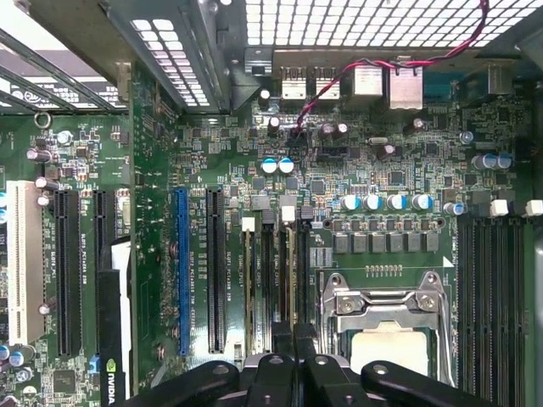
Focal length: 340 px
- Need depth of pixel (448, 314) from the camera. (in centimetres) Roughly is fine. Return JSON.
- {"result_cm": 19}
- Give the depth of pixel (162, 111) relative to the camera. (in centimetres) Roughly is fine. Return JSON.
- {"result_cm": 15}
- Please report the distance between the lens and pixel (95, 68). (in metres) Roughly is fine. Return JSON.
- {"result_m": 0.12}
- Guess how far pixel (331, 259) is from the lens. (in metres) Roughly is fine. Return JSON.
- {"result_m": 0.19}
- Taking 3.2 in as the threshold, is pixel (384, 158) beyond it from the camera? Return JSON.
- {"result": true}
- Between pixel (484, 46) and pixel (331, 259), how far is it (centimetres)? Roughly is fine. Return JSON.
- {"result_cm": 13}
